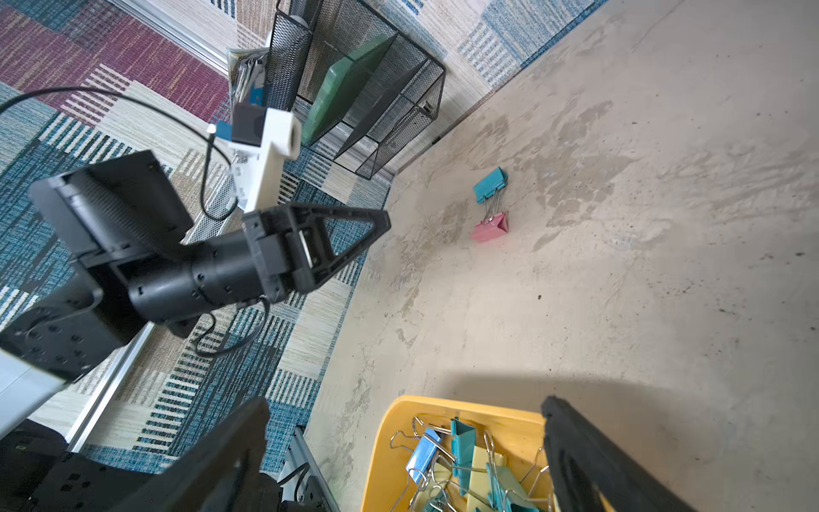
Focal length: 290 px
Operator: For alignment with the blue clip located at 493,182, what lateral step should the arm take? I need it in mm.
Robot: right 126 mm
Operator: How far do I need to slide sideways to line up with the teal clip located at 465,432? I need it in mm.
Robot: right 54 mm
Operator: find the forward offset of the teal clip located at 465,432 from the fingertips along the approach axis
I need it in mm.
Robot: approximately 104 mm
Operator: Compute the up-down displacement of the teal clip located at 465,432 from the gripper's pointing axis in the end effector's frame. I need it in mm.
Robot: down 165 mm
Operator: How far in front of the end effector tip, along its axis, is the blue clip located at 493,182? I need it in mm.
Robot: approximately 360 mm
